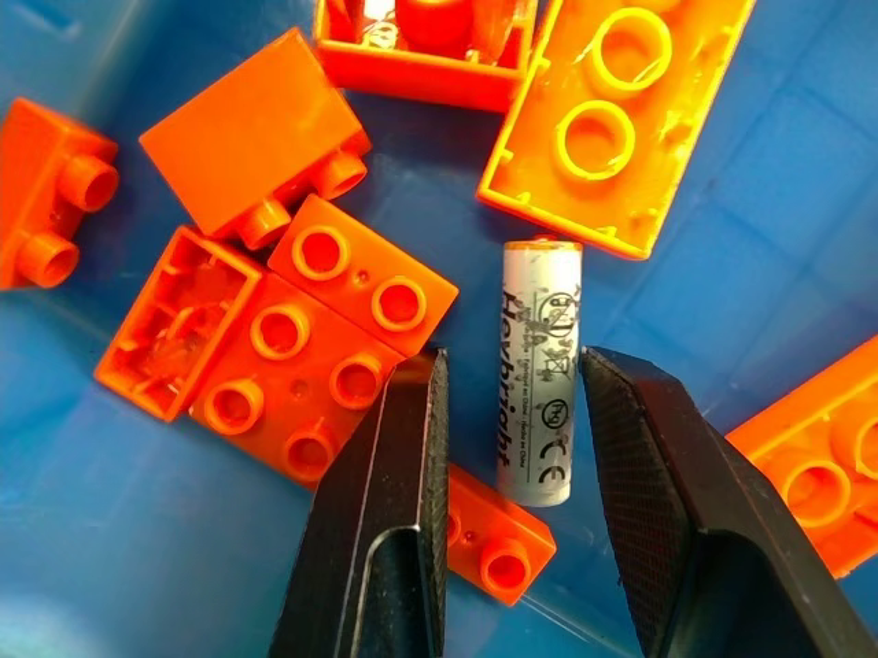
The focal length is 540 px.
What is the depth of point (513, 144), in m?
0.092
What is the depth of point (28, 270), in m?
0.092
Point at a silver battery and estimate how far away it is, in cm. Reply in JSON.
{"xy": [539, 372], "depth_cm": 9.8}
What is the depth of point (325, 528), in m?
0.061
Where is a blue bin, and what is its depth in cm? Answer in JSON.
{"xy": [768, 262], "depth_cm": 10.8}
